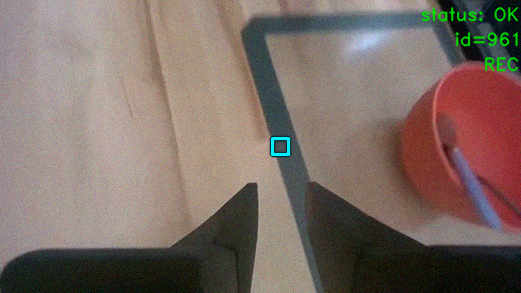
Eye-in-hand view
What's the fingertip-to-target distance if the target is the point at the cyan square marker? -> 0.133 meters from the fingertips.
